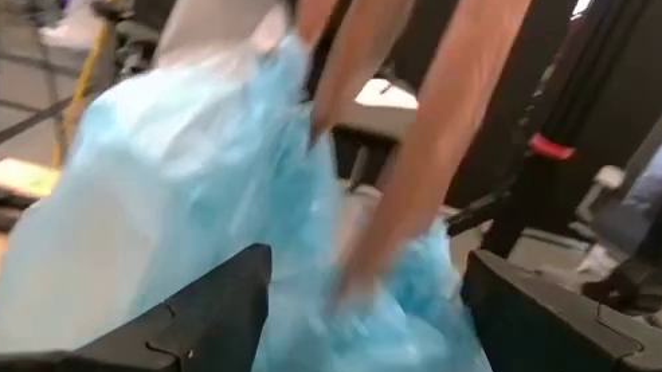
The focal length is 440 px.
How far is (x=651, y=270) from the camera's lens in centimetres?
57.4

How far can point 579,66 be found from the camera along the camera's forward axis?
0.47 meters

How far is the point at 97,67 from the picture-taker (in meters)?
1.02

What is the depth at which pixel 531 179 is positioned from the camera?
52.8 cm

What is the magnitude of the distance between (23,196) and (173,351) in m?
0.70

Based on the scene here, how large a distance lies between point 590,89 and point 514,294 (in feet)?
1.58

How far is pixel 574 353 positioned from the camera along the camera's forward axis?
0.219 feet

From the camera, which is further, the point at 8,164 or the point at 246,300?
the point at 8,164

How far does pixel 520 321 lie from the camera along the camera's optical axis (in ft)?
0.27

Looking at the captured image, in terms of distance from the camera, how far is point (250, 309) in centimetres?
8.8

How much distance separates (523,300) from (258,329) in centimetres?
5.5

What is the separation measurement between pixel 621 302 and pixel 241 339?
2.271 ft

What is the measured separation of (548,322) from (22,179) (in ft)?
2.57

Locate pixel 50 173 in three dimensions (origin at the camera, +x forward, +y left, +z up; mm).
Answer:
(705, 456, 19)

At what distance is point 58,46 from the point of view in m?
2.37

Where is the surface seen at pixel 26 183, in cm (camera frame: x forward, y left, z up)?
(65.8, 46.3, 0.4)

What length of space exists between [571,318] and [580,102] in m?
0.49

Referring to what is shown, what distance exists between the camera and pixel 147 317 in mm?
69

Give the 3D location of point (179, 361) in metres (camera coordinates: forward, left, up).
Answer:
(0.057, 0.020, -0.023)
